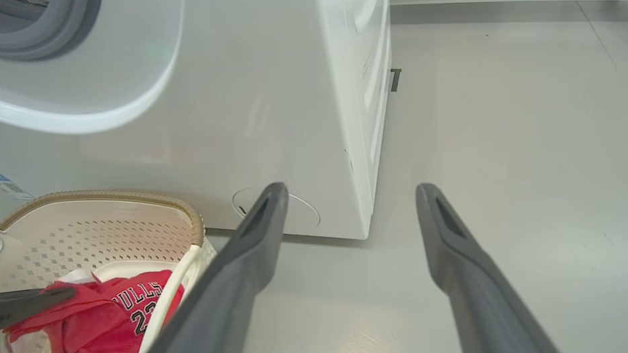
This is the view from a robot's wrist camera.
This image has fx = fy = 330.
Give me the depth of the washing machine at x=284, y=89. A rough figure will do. That's 24 centimetres.
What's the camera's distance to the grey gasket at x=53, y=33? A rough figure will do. 26 centimetres.
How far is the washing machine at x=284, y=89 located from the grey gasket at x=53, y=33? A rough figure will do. I'd say 19 centimetres.
